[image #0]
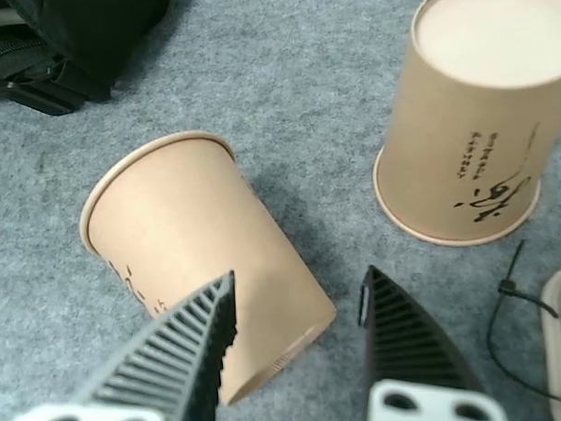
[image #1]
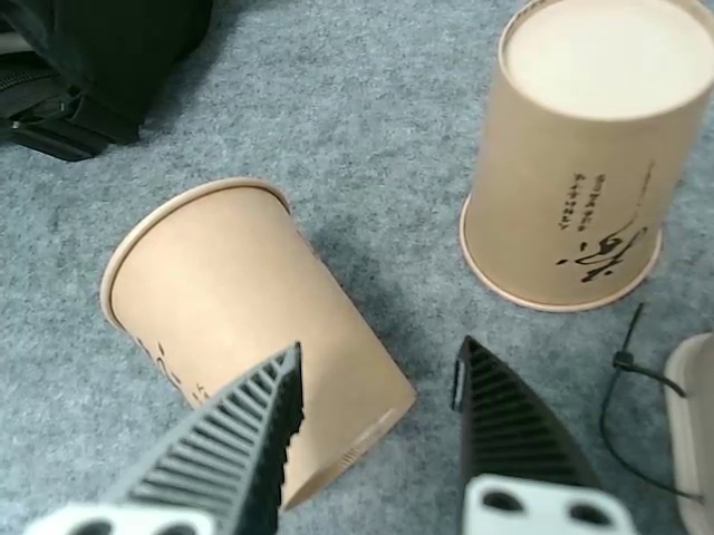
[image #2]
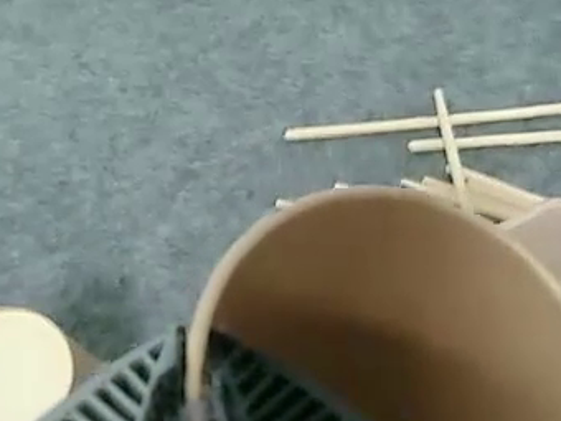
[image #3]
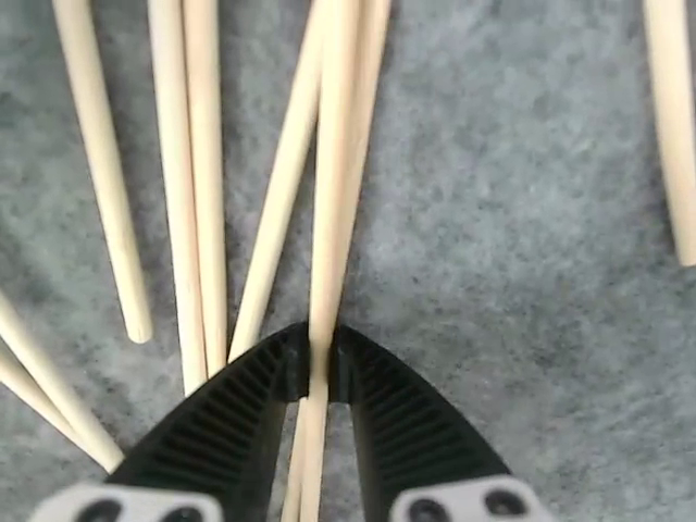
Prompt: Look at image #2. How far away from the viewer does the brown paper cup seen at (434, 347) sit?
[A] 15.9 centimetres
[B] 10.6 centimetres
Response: [A]

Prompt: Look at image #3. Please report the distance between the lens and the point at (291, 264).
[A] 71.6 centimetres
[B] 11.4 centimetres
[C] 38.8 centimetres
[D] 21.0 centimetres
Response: [B]

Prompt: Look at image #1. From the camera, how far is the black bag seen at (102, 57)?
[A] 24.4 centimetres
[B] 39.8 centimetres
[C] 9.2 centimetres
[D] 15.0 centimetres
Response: [A]

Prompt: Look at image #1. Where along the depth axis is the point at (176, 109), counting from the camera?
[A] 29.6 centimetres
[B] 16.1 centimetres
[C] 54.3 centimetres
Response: [A]

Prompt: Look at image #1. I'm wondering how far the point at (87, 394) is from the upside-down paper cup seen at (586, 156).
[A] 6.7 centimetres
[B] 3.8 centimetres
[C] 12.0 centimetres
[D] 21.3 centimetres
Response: [D]

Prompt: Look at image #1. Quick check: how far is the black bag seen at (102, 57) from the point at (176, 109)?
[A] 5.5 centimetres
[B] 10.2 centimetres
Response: [A]

